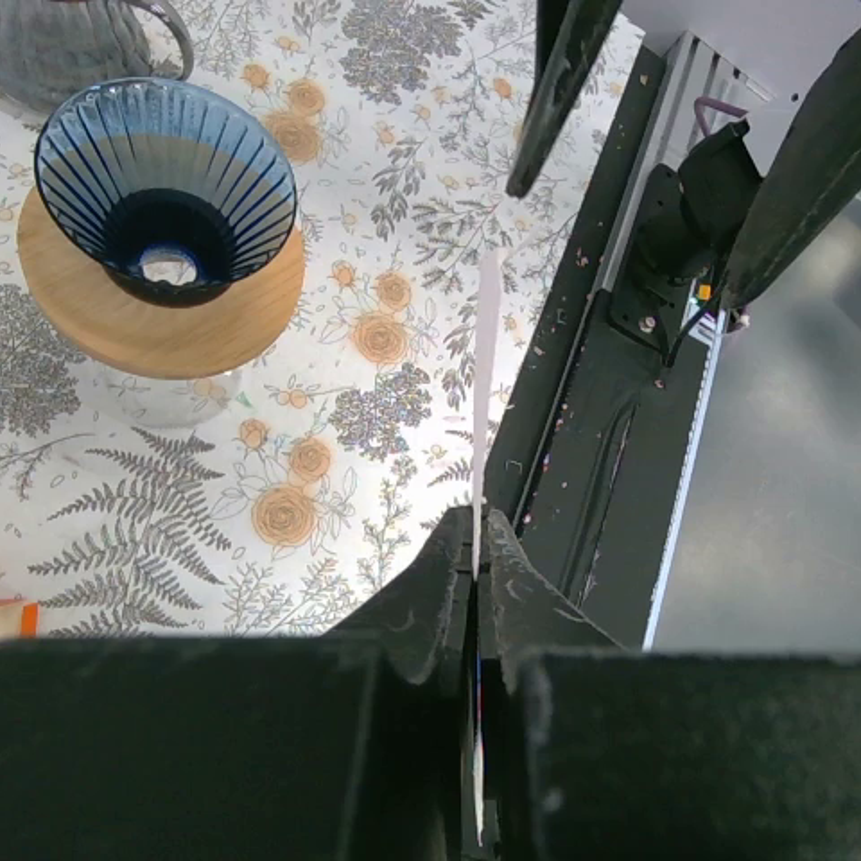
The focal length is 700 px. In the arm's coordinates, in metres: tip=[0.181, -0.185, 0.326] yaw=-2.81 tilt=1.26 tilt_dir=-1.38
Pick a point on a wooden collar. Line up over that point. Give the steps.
Wooden collar: pixel (158, 313)
Where the gripper would land: (274, 639)
Offset right in the picture: about -0.083 m
Offset up in the picture: about 0.124 m
Picture right, in the arm's axes = (cos(yaw), sin(yaw)) = (cos(-2.81), sin(-2.81)) = (-0.946, -0.326)
Picture up, in the arm's axes = (-sin(yaw), cos(yaw)) = (0.326, -0.946)
Move = offset right * picture right + offset up * picture up = -0.083 * (-0.946, -0.326) + 0.124 * (0.326, -0.946) = (0.119, -0.090) m
Goal = tip + move = (0.181, -0.185) + (0.119, -0.090) = (0.300, -0.275) m
Distance to move = sqrt(0.119^2 + (-0.090)^2) = 0.149 m
Already lined up (within 0.02 m)? 0.149 >= 0.02, so no
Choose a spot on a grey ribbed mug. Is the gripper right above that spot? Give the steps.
Grey ribbed mug: pixel (60, 45)
Where the gripper would land: (274, 639)
Offset right in the picture: about -0.173 m
Offset up in the picture: about 0.332 m
Picture right, in the arm's axes = (cos(yaw), sin(yaw)) = (cos(-2.81), sin(-2.81)) = (-0.946, -0.326)
Picture up, in the arm's axes = (-sin(yaw), cos(yaw)) = (0.326, -0.946)
Move = offset right * picture right + offset up * picture up = -0.173 * (-0.946, -0.326) + 0.332 * (0.326, -0.946) = (0.272, -0.258) m
Goal = tip + move = (0.181, -0.185) + (0.272, -0.258) = (0.453, -0.443) m
Distance to move = sqrt(0.272^2 + (-0.258)^2) = 0.375 m
Lined up (within 0.02 m)? 0.375 >= 0.02, so no
